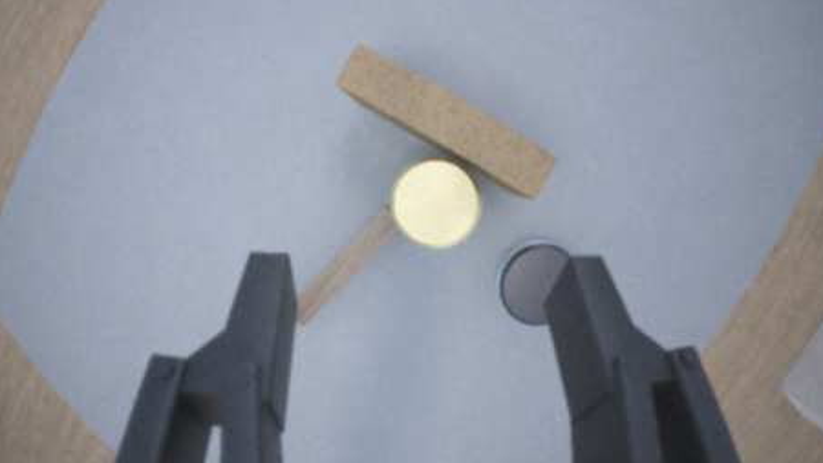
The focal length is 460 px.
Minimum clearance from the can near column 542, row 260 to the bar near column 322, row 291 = 108 millimeters
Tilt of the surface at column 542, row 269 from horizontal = 0°
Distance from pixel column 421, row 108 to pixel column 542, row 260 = 196 millimeters
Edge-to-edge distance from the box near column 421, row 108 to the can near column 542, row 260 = 51 millimeters
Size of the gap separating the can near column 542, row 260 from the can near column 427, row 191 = 57 millimeters
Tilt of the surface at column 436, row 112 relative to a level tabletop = 0°
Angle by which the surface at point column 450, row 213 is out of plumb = 90°
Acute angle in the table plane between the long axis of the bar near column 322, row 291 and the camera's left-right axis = 46°
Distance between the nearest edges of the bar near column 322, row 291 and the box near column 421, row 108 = 75 millimeters
